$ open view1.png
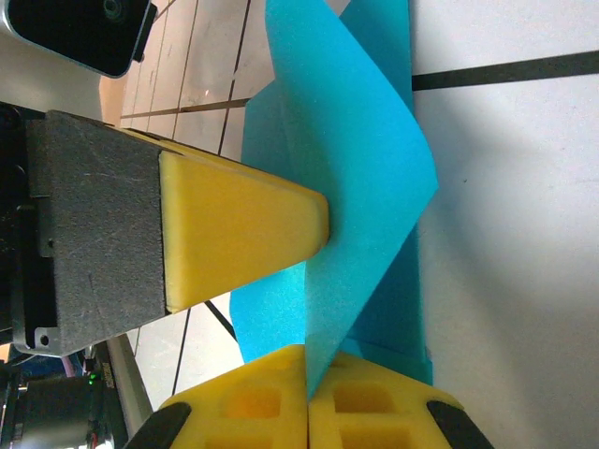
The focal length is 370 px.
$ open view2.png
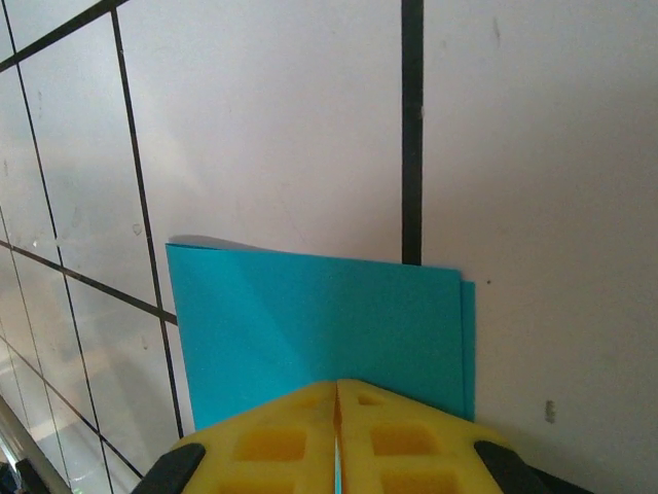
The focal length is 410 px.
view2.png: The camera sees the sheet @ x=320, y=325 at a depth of 0.09 m.
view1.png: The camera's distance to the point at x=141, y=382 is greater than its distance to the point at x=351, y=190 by 0.19 m.
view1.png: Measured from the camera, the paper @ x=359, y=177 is 0.09 m away.
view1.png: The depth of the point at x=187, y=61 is 0.27 m.
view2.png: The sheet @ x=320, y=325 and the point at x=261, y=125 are 0.05 m apart.
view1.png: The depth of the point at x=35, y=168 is 0.09 m.
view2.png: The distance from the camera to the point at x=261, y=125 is 0.09 m.
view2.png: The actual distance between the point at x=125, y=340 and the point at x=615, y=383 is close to 0.17 m.
